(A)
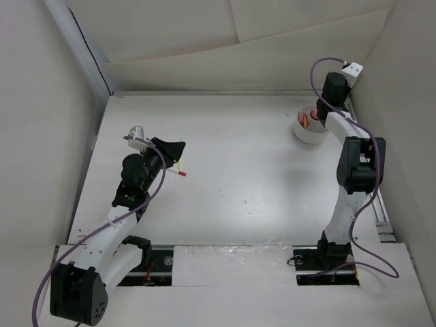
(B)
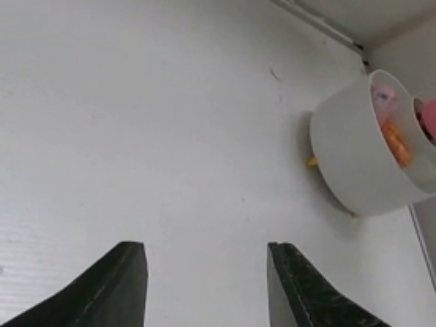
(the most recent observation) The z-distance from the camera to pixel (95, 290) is 0.109 metres.
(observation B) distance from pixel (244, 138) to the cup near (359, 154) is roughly 0.122 metres
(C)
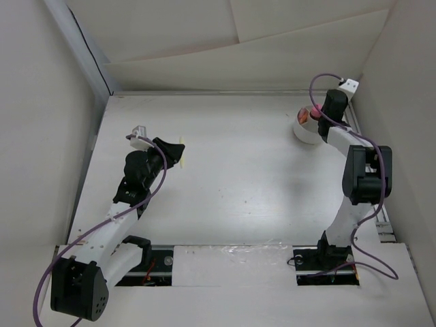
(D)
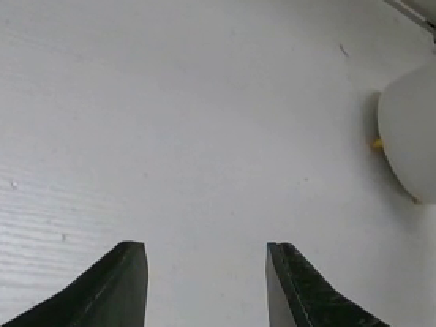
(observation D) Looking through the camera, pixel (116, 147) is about 0.399 metres away.
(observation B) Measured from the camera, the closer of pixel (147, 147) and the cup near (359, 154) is pixel (147, 147).
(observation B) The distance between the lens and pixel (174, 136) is 0.519 metres.
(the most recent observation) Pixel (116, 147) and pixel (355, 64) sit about 0.375 metres from each other.
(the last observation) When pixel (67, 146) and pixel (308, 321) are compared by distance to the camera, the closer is pixel (308, 321).
